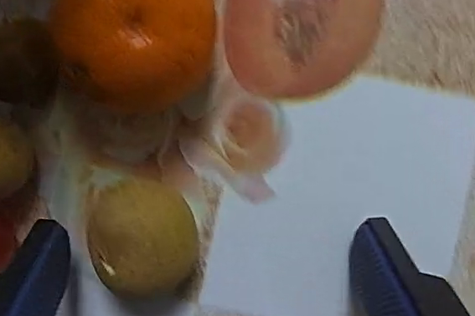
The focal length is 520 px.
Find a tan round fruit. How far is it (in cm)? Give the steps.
Location: (142, 237)
Endpoints: (142, 175), (142, 298)
Span in pixels = 298 - 175 = 123 px
Real span ≈ 2.9 cm
Distance = focal length · real span / span in pixels = 520 · 2.9 / 123 = 12.3 cm
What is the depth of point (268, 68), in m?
0.131
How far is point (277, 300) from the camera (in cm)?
12.4
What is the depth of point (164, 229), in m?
0.114
